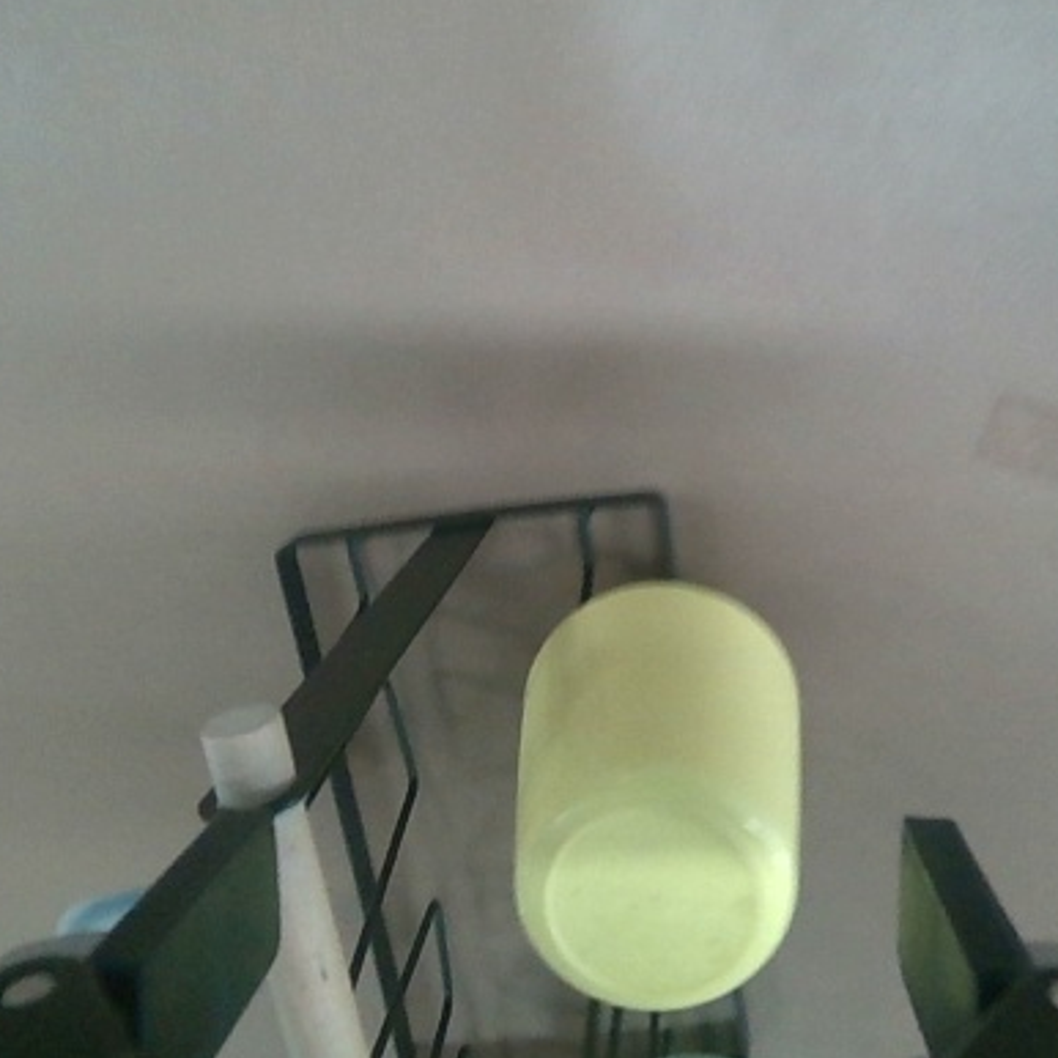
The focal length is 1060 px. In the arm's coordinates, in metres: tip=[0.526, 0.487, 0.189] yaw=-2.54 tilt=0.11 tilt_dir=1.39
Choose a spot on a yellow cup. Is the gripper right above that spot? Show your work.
Yellow cup: at (656, 818)
Spot straight below the gripper: (648, 623)
Gap right in the image ≈ 0.006 m
Gap up in the image ≈ -0.022 m
Image right, in the arm's axes = (cos(yaw), sin(yaw)) = (cos(-2.54), sin(-2.54)) = (-0.824, -0.566)
Image up, in the arm's axes = (-sin(yaw), cos(yaw)) = (0.566, -0.824)
Move = gap right · image right + gap up · image up = 0.006 · (-0.824, -0.566) + (-0.022) · (0.566, -0.824) = (-0.017, 0.015) m
Goal = tip + move = (0.526, 0.487) + (-0.017, 0.015) = (0.509, 0.502) m
Distance to move = √((-0.017)² + 0.015²) = 0.023 m
Lined up (within 0.02 m)? 0.023 ≥ 0.02, so no
